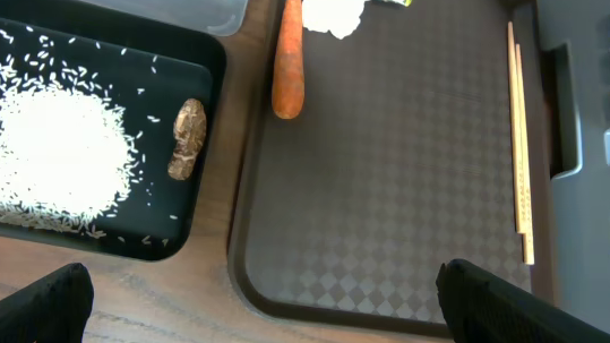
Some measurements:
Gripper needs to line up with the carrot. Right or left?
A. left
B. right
B
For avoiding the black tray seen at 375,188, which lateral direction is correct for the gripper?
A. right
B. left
B
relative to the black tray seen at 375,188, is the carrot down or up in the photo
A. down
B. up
B
